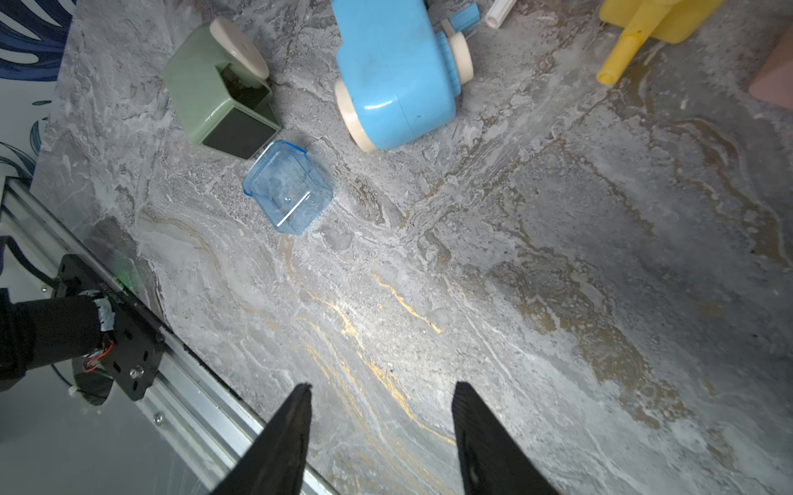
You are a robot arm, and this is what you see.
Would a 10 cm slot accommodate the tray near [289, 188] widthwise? yes
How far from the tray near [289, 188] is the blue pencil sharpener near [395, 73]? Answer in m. 0.133 m
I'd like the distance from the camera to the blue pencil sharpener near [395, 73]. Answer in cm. 15.6 cm
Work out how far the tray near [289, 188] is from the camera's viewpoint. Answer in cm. 24.3 cm
